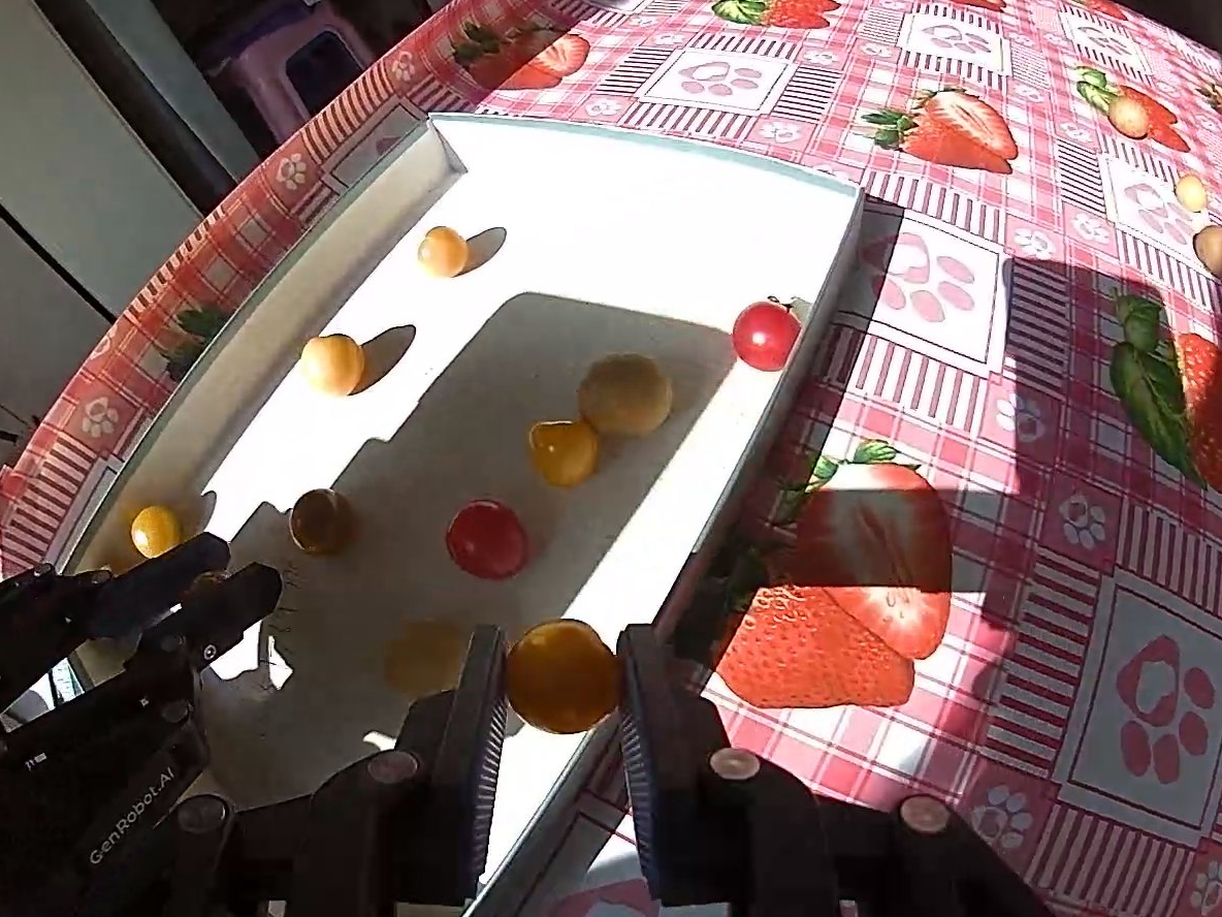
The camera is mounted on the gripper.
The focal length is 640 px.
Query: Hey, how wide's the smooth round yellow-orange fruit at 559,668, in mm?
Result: 22mm
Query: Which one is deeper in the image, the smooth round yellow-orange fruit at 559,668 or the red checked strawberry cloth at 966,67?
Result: The red checked strawberry cloth
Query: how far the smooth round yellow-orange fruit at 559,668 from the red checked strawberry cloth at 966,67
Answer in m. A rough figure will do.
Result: 0.39m
